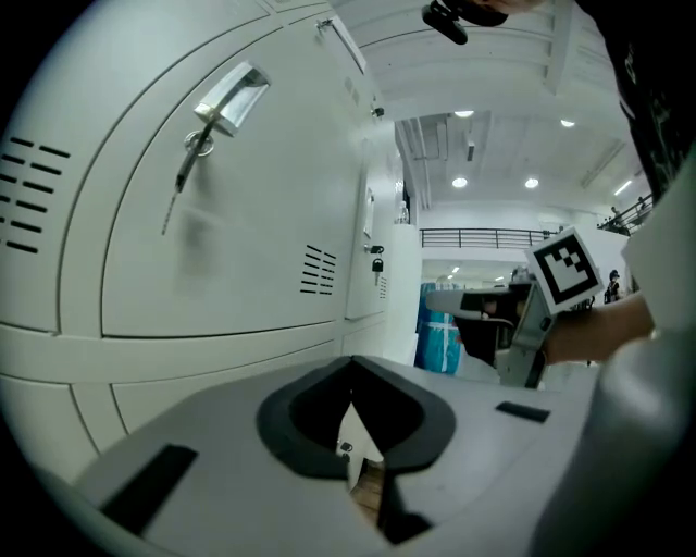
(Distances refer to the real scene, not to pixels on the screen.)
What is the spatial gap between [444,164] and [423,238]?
8.591 feet

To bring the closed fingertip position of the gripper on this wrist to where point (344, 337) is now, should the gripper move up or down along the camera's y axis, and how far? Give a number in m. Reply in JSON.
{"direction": "down", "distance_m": 0.059}

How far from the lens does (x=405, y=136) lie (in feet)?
11.024

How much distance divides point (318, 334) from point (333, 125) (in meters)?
0.338

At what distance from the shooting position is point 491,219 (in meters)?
4.238

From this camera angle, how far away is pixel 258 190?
13.1 cm

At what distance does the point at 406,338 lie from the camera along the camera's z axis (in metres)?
0.693

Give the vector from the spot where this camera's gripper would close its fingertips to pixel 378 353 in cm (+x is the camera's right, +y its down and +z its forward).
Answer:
(8.7, 18.8, 37.1)

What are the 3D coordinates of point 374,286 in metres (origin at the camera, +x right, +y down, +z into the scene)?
(0.065, 0.026, 0.410)

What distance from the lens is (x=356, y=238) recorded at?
1.009 feet

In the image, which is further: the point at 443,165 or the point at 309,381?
the point at 443,165

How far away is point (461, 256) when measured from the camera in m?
4.726

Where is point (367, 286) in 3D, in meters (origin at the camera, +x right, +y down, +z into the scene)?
(0.041, 0.023, 0.367)

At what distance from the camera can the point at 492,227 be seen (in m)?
4.212

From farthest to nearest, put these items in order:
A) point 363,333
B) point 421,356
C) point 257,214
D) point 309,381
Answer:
point 421,356 → point 363,333 → point 257,214 → point 309,381

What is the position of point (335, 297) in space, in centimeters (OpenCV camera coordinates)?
(-2.1, 3.4, 25.6)

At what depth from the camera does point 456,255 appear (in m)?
4.830

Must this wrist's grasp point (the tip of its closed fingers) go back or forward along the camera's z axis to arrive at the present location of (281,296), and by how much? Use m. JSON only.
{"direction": "forward", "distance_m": 0.054}

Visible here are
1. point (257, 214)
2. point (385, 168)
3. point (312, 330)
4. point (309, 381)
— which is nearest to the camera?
point (309, 381)

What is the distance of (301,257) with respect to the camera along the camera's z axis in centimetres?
18.8

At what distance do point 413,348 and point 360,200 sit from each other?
0.828 meters

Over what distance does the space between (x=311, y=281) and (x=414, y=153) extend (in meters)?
5.437

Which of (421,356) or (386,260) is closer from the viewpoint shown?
(386,260)

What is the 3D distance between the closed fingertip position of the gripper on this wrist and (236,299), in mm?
108

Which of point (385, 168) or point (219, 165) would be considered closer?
point (219, 165)

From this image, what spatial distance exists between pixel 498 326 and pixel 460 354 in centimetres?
163.1

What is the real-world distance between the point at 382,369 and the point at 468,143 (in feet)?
17.799
